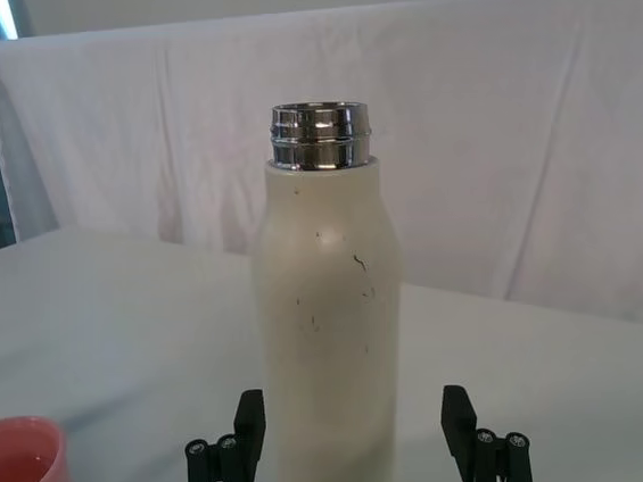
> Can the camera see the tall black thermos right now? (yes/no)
no
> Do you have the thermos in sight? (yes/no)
yes
